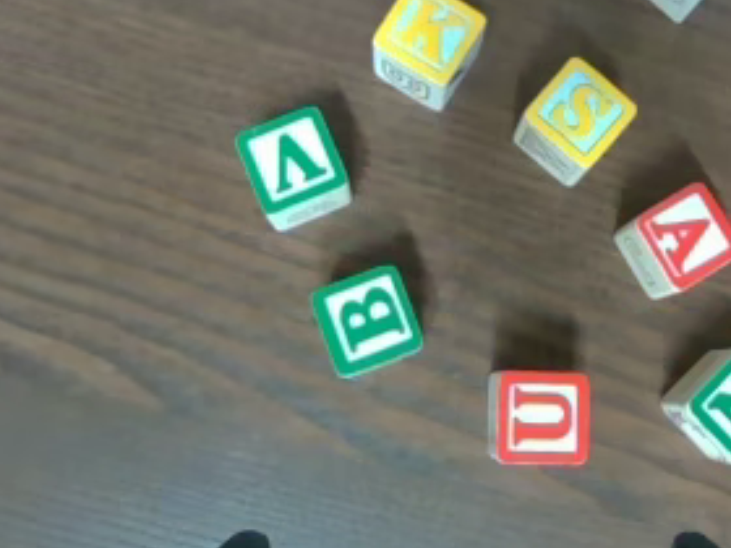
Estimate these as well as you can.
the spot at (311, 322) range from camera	31.2 centimetres.
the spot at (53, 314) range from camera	31.6 centimetres.
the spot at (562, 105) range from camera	28.9 centimetres.
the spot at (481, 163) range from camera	31.8 centimetres.
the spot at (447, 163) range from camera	31.8 centimetres.
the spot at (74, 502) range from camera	30.7 centimetres.
